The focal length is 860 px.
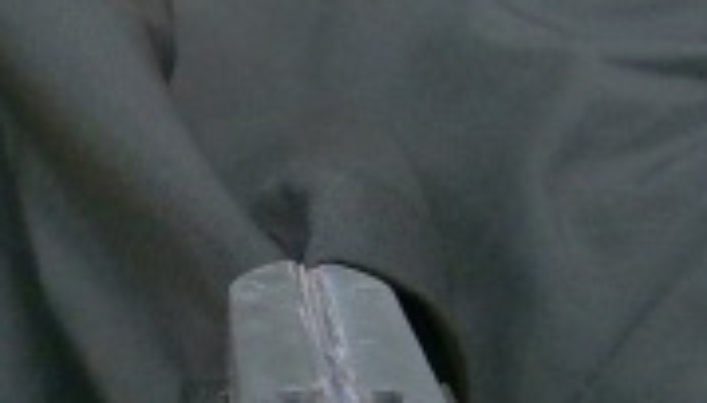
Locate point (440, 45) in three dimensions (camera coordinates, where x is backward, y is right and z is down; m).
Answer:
(-0.307, 0.028, -0.053)

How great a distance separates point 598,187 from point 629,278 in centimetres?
3.1

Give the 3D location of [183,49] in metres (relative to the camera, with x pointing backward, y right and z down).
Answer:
(-0.317, -0.063, -0.056)

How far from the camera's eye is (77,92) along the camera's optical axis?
0.190 metres

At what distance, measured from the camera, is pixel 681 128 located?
28.1 cm

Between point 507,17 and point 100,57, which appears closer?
point 100,57

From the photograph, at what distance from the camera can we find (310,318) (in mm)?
103

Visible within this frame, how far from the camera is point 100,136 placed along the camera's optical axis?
0.187 metres

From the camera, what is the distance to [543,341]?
0.230 meters

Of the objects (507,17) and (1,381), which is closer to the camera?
(1,381)

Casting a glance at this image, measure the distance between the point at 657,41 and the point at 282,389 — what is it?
0.805 ft

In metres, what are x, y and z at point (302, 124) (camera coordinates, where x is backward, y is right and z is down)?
(-0.291, -0.018, -0.025)

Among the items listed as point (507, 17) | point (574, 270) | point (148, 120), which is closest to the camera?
point (148, 120)

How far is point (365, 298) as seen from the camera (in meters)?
0.111

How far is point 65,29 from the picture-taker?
0.643 feet

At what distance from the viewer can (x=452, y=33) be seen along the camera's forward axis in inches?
12.20

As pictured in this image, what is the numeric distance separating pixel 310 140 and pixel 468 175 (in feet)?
0.173

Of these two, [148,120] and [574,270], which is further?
[574,270]

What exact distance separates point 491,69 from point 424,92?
2.2 centimetres

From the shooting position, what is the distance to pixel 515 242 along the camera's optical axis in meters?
0.248

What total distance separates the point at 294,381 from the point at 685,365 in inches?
6.57

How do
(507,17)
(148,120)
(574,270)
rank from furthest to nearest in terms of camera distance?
(507,17) > (574,270) > (148,120)

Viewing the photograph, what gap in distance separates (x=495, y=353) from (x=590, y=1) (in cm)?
16.6
